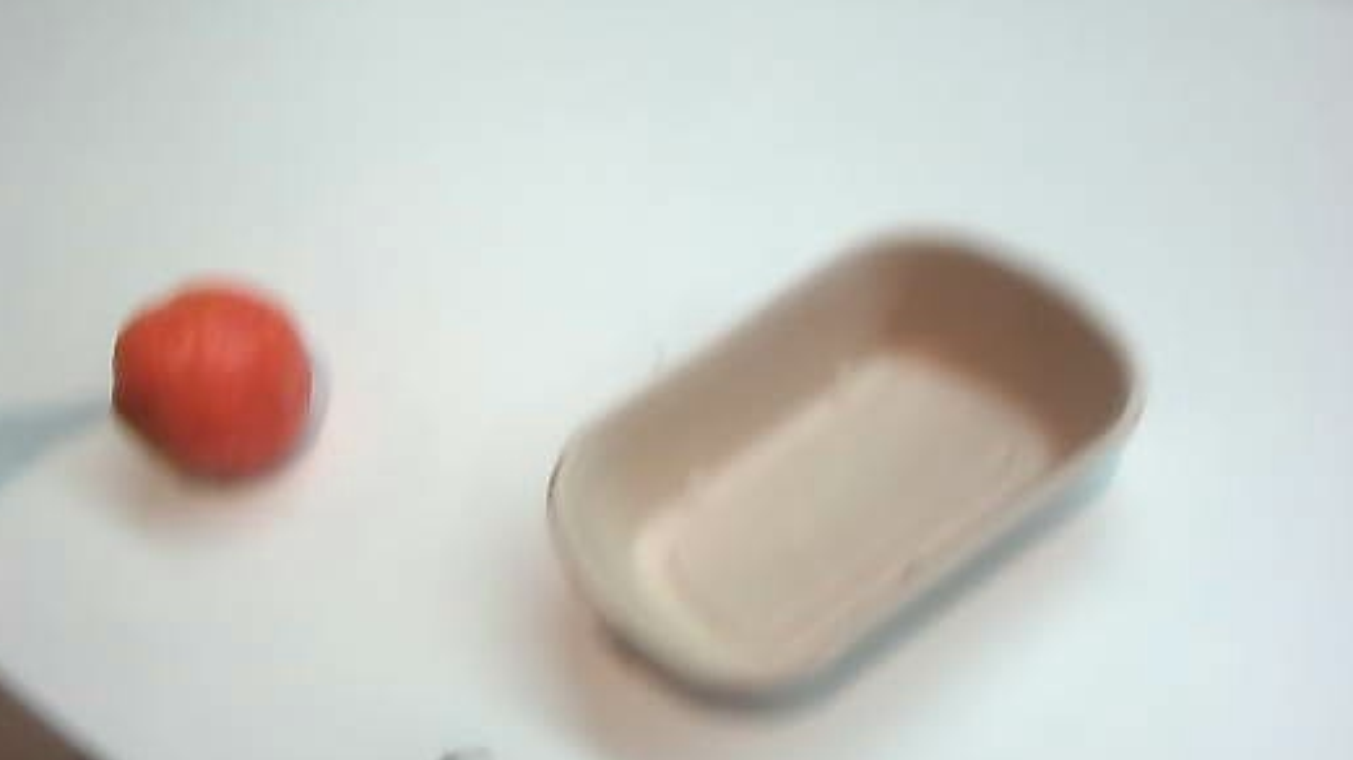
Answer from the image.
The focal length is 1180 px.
Along its longest axis, the beige paper lunchbox measures 18.7 cm.
